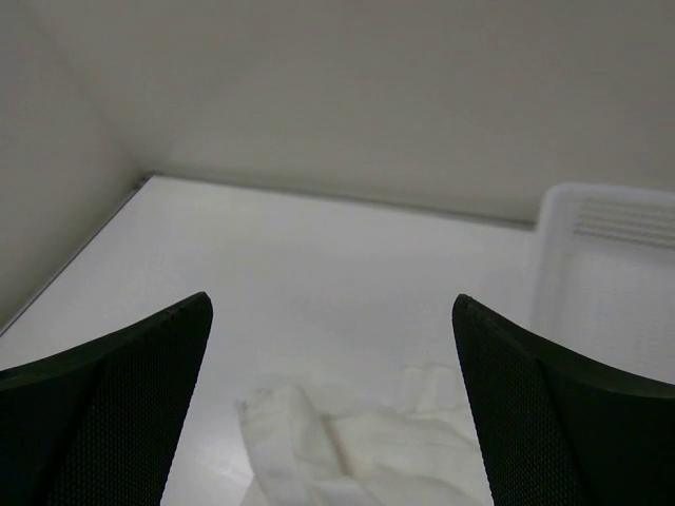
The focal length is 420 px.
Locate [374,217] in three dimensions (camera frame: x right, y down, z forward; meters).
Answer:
(0.051, -0.059, 0.756)

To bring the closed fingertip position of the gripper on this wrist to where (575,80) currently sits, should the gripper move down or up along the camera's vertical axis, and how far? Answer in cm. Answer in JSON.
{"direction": "up", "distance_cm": 22.3}

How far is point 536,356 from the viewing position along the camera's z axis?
0.088 meters

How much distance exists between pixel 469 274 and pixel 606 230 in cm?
20.4

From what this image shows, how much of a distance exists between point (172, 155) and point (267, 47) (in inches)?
16.85

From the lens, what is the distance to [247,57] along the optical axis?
0.649 m

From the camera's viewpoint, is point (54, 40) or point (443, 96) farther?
point (54, 40)

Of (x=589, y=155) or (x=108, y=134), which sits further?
(x=108, y=134)

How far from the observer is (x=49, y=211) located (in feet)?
2.761

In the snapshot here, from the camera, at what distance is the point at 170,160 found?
95.6 centimetres

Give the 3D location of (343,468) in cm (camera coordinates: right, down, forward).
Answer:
(-0.4, 23.8, 44.8)

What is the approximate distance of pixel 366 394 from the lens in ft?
1.794

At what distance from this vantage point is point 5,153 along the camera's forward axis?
0.754 m

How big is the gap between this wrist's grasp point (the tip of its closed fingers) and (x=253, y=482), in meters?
0.451

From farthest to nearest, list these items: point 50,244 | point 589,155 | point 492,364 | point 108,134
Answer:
1. point 108,134
2. point 50,244
3. point 589,155
4. point 492,364

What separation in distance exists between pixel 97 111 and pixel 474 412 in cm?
102.8

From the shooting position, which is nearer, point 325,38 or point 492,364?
point 492,364

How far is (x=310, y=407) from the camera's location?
476 millimetres

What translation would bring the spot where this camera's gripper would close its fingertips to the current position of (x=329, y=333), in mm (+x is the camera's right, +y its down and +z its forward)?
(-20, 105, 468)

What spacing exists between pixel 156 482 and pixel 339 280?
57.2cm

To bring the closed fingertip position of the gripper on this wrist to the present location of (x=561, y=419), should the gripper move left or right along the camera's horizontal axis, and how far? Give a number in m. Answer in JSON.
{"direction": "right", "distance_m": 0.044}

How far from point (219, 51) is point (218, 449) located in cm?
59.3

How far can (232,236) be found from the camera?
794 millimetres

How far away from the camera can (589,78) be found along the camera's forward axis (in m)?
0.486

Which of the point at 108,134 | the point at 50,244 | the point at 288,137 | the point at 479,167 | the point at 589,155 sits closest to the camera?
the point at 589,155

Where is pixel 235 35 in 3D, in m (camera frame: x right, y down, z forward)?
(-0.169, -0.326, 0.623)

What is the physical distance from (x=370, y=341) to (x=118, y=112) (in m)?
0.737
